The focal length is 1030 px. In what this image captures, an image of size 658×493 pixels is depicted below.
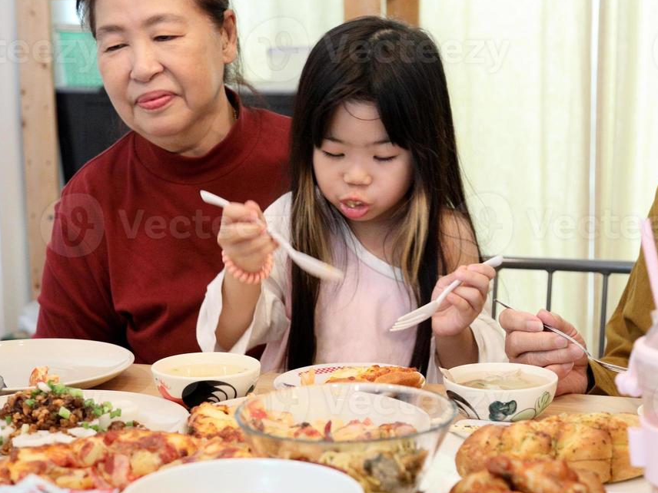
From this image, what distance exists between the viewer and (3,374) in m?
1.58

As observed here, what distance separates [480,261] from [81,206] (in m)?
0.83

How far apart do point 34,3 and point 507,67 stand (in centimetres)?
160

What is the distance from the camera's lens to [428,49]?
5.82 feet

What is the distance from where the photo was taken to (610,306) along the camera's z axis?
344 cm

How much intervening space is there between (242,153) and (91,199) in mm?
327

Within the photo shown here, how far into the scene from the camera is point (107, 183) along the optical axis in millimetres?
2157

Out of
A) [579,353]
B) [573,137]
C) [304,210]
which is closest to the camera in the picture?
[579,353]

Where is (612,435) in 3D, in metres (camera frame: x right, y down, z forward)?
(0.29, 0.19, 1.06)

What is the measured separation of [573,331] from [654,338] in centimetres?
61

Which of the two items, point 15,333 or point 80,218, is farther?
point 15,333

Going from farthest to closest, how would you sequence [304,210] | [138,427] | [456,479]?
1. [304,210]
2. [138,427]
3. [456,479]

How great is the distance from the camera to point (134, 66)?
6.27ft

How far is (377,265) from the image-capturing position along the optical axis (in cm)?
187

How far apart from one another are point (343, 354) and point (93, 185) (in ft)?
2.27

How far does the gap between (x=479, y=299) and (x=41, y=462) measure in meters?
0.70

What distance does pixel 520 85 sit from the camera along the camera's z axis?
338 centimetres

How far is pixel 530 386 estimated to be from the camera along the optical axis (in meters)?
1.29

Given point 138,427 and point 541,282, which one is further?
point 541,282

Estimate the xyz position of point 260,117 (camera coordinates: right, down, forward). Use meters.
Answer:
(-0.15, -0.28, 2.23)

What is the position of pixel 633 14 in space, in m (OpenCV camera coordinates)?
(0.96, -0.73, 3.24)

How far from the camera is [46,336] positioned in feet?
6.96

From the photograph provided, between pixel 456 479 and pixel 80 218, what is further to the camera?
pixel 80 218
